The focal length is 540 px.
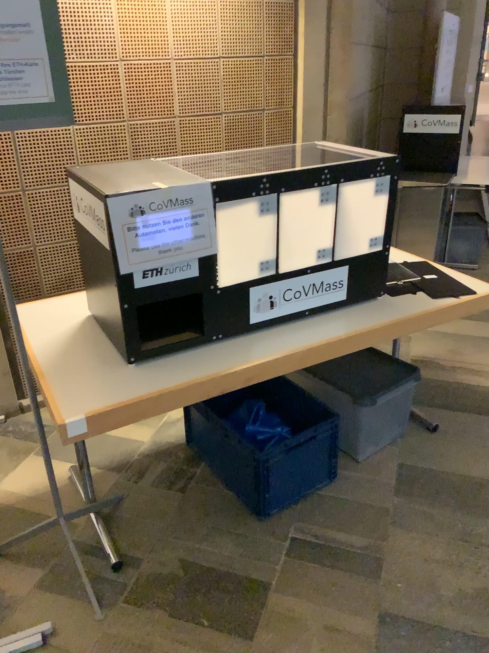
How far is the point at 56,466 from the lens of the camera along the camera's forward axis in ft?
7.50

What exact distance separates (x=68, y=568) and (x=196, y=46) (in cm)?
227

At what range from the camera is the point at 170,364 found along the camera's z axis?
5.39ft

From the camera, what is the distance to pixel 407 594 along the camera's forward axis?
1739 mm

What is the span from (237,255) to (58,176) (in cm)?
119

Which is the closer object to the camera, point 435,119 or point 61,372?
point 61,372

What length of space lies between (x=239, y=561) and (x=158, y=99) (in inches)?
79.5

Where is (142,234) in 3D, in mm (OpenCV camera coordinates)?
(-276, -232, 1486)

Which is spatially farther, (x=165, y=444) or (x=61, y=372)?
(x=165, y=444)

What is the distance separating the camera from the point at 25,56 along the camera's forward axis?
132 cm

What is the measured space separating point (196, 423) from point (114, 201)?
117 cm

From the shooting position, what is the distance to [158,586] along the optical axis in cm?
179

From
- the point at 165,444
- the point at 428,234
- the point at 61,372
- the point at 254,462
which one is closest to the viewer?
the point at 61,372

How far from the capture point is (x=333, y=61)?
296 centimetres

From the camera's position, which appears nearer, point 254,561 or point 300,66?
point 254,561

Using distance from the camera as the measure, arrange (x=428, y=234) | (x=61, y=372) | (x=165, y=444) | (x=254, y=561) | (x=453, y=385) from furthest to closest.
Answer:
(x=428, y=234) > (x=453, y=385) > (x=165, y=444) > (x=254, y=561) > (x=61, y=372)

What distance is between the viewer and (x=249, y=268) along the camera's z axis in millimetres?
1714

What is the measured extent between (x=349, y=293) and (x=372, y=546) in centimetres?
90

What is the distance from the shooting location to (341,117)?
313cm

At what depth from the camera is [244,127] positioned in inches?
111

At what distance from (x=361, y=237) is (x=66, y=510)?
146cm

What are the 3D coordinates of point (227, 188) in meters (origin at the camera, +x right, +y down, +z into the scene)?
(-0.05, -0.38, 1.58)

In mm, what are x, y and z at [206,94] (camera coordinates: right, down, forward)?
(-182, -1100, 2656)
